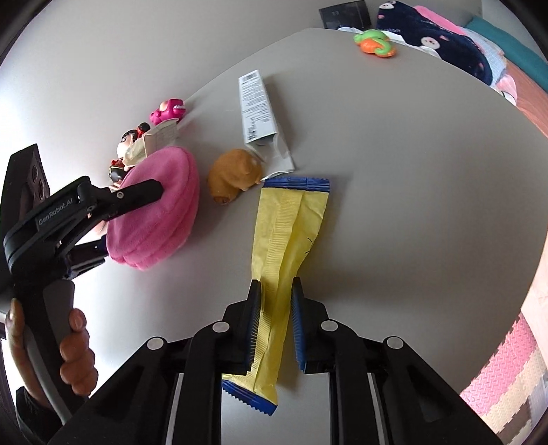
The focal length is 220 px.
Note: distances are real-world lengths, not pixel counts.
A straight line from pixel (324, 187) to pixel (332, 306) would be 7.3 cm long.
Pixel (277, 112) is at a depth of 20.5 cm.
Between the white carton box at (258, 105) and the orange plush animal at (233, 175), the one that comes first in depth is the orange plush animal.
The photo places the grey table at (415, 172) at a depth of 12.9 cm.
